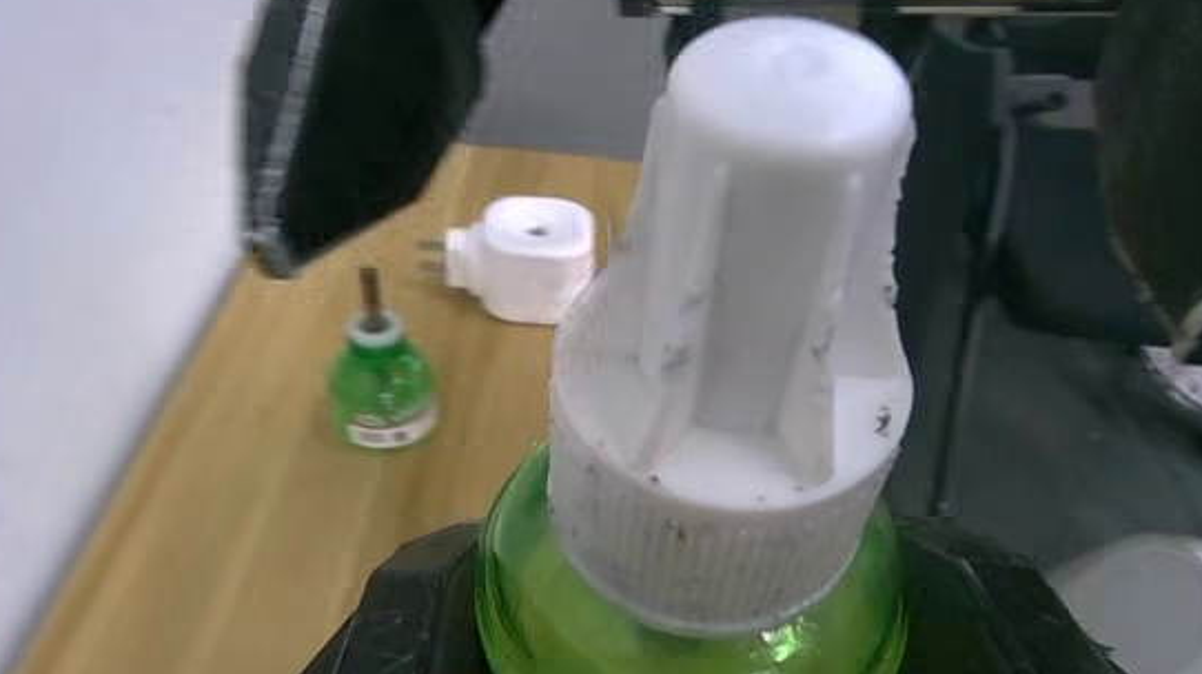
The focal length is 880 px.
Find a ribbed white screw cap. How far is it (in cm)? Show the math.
Pixel: (732, 386)
Edges: (728, 633), (733, 25)
Apparent span = sqrt((733 - 728)^2 + (633 - 25)^2) = 608 px
Physical span: about 4.3 cm
Distance from the camera = focal length * physical span / apparent span = 880 * 4.3 / 608 = 6.2 cm
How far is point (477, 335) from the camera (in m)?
0.443
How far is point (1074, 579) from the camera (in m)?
0.369
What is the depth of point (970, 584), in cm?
7.2
